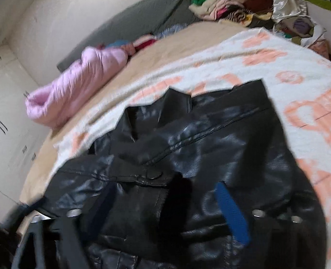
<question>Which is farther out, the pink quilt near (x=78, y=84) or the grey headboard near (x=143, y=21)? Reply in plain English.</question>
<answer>Of the pink quilt near (x=78, y=84) and the grey headboard near (x=143, y=21), the camera is farther from the grey headboard.</answer>
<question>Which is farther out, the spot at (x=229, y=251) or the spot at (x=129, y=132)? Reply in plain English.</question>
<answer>Of the spot at (x=229, y=251) and the spot at (x=129, y=132), the camera is farther from the spot at (x=129, y=132).</answer>
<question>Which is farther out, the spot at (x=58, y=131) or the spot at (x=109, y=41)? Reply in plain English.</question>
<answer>Of the spot at (x=58, y=131) and the spot at (x=109, y=41), the camera is farther from the spot at (x=109, y=41).</answer>
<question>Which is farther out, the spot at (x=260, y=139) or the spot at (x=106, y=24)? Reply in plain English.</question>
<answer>Of the spot at (x=260, y=139) and the spot at (x=106, y=24), the camera is farther from the spot at (x=106, y=24).</answer>
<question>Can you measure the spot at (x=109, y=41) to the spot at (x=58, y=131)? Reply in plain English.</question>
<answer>The 3D distance between the spot at (x=109, y=41) and the spot at (x=58, y=131) comes to 1.350 m.</answer>
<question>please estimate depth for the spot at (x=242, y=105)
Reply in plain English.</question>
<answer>The distance from the camera to the spot at (x=242, y=105) is 0.176 m.</answer>
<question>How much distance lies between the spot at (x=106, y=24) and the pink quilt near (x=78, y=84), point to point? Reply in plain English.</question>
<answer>The segment joining the spot at (x=106, y=24) and the pink quilt near (x=78, y=84) has a length of 1.297 m.</answer>
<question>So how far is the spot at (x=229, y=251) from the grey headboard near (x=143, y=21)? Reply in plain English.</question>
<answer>The distance of the spot at (x=229, y=251) from the grey headboard near (x=143, y=21) is about 2.039 m.</answer>
